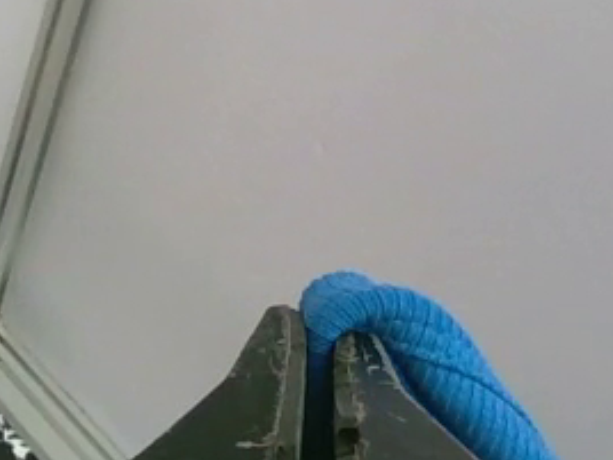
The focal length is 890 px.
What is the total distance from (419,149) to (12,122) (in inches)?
15.48

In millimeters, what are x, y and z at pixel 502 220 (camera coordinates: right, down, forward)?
(123, -6, 555)

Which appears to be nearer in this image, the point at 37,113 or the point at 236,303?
the point at 236,303

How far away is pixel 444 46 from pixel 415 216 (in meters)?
0.11

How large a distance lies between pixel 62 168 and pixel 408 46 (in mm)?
368

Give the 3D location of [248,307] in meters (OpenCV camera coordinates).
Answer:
(-0.045, 0.060, 0.698)

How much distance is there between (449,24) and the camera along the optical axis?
551 millimetres

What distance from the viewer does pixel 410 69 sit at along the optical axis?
1.883 ft

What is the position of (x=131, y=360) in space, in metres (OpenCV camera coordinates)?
(-0.154, 0.115, 0.795)

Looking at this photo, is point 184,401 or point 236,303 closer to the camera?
point 236,303

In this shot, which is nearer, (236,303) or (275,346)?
(275,346)

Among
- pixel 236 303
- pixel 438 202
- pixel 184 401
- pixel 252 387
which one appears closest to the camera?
pixel 252 387

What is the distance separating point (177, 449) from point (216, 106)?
1.978 ft

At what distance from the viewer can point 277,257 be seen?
671mm

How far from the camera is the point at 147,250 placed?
0.76m

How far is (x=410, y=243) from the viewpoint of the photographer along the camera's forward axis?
599 mm

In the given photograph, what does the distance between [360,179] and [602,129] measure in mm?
173

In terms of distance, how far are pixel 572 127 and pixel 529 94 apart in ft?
0.11

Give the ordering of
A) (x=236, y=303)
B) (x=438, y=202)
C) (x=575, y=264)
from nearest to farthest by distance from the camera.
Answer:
(x=575, y=264), (x=438, y=202), (x=236, y=303)

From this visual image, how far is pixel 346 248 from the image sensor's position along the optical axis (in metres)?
0.63

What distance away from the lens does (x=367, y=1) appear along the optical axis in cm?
58.3

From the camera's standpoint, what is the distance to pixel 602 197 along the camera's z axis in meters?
0.51

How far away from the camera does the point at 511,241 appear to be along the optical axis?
55.4 cm
